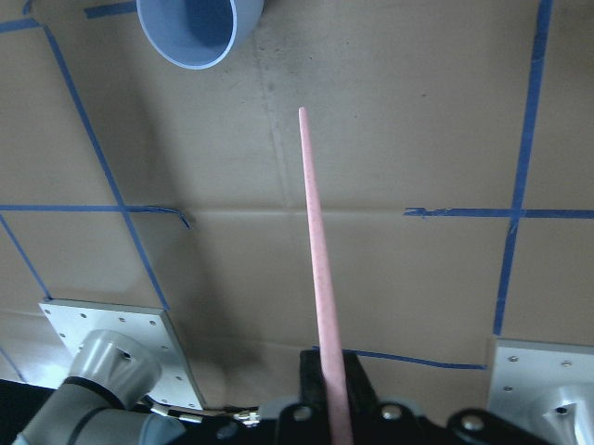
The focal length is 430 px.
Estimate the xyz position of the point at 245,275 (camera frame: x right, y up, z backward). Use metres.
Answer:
(-0.080, -0.078, -0.598)

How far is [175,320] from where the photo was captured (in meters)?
0.698

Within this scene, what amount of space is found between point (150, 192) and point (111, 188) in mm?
59

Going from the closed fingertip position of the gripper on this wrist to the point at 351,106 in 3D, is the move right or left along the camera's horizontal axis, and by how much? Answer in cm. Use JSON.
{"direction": "right", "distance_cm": 3.7}

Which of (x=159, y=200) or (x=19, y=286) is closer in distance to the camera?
(x=159, y=200)

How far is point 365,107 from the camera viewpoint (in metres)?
0.422

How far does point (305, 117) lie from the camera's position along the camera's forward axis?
11.54 inches

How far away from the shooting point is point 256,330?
2.165 feet

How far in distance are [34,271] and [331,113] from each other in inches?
23.49

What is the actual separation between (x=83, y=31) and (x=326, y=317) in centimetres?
45.6

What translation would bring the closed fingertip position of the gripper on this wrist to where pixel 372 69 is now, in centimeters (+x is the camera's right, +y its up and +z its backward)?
(5.4, 20.1, -24.0)

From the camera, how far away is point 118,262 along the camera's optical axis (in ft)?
2.146

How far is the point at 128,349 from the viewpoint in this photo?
2.399 feet

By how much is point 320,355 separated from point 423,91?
12.54 inches

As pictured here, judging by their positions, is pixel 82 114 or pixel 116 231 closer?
pixel 82 114

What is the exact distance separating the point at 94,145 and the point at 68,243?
0.669 ft

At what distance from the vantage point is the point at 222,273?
1.993 ft

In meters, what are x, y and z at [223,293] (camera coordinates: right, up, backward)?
(-0.117, -0.109, -0.631)

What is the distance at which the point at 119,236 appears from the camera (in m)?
0.620

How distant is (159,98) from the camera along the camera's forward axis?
0.477 meters

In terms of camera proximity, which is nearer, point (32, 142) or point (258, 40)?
point (258, 40)

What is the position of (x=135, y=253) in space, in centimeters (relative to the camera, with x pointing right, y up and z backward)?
(-24.7, -5.0, -63.3)

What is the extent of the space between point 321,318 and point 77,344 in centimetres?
81.1

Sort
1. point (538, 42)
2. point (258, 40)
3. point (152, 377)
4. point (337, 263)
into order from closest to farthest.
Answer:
1. point (538, 42)
2. point (258, 40)
3. point (337, 263)
4. point (152, 377)

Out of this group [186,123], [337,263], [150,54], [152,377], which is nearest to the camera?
[150,54]

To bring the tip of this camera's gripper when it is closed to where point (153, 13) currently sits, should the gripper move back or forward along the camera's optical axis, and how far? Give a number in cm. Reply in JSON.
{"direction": "forward", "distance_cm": 16.6}

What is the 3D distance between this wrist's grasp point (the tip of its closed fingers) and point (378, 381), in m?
0.537
